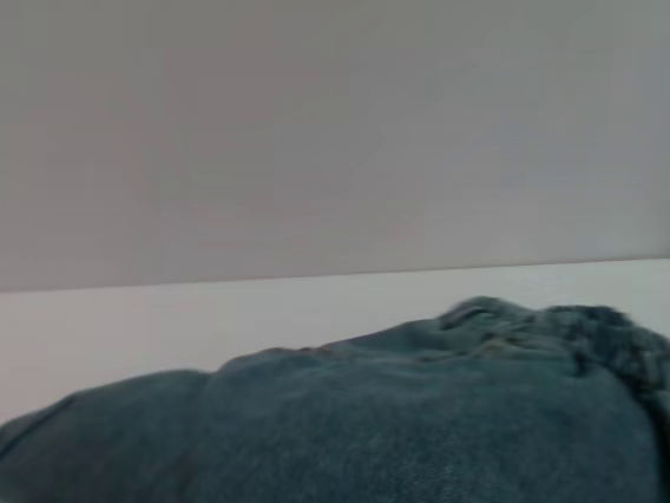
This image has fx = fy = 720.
What distance separates point x=195, y=17 from the camera?
A) 8.6 inches
B) 23.6 inches
C) 14.3 inches
C)

I want to know how far point x=308, y=147 is from the camera.
A) 53.8 inches
B) 96.0 inches
C) 30.1 inches
D) 16.9 inches
D)

how far apart point x=54, y=86 and point x=487, y=193
A) 12.2 inches
B) 7.4 inches
C) 4.5 inches
A)

How far is point x=487, y=193 from me, looking through this camera?
A) 20.9 inches
B) 34.2 inches
A)

Work out how far point x=610, y=54 is from the camera's viewpoint.
A) 82.0 inches
B) 33.5 inches
C) 21.4 inches
D) 52.4 inches
C)

Camera distance of point x=54, y=86?
A) 18.9 inches
B) 13.4 inches
B)

